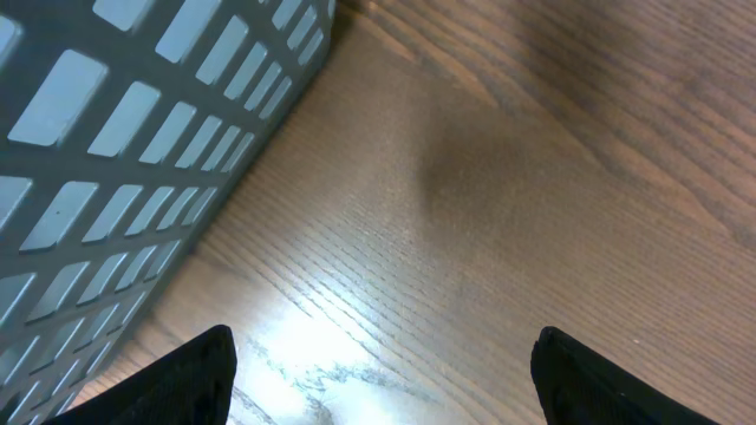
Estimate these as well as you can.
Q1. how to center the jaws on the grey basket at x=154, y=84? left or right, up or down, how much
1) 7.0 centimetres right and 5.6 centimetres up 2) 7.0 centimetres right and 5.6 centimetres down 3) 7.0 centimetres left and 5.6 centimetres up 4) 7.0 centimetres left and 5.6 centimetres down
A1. 3)

